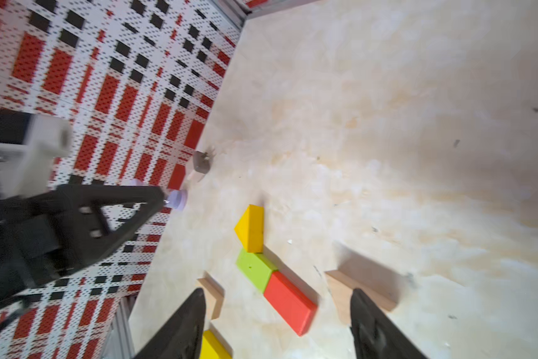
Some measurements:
Sweeping a sheet leftward across the whole view, which ends up covered last: the lilac hourglass at 179,198 or the red-orange brick at 289,305? -> the lilac hourglass
For 'the gripper does not have the lilac hourglass at 179,198 on its ___ side' to be inaccurate in the camera view, which word goes in the blank, right or left? -> left
To get the lilac hourglass at 179,198 sharp after focusing on the red-orange brick at 289,305, would the focus have to move farther out? -> yes
If someone wrongly assumed the red-orange brick at 289,305 and the lilac hourglass at 179,198 were equally far from the camera, would they overestimate or underestimate how big the red-orange brick at 289,305 is compared with the lilac hourglass at 179,198? -> overestimate
